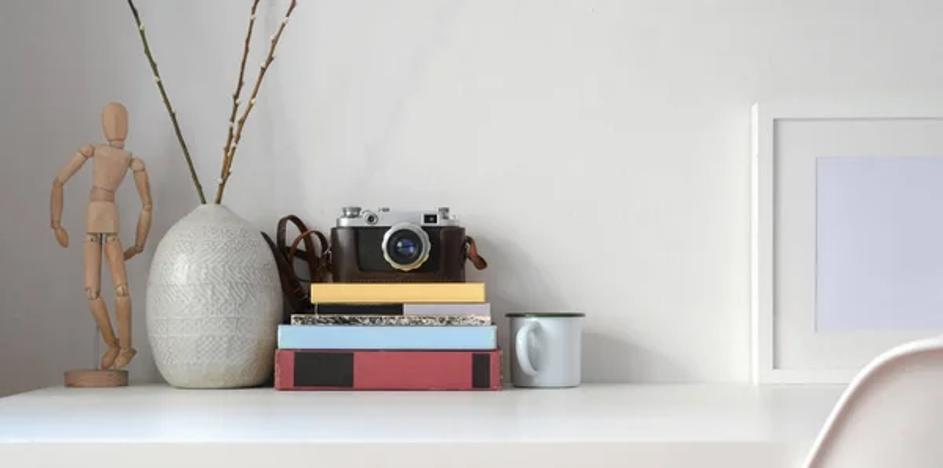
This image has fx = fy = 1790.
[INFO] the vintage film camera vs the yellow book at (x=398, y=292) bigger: the yellow book
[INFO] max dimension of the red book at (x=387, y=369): 0.23 metres
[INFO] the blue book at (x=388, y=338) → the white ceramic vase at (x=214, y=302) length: 0.18 metres
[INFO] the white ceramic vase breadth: 0.14 metres
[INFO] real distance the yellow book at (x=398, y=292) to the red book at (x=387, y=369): 0.08 metres
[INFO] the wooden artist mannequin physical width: 0.10 metres
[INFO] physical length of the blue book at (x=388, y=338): 0.22 metres
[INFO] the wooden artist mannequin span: 0.29 metres
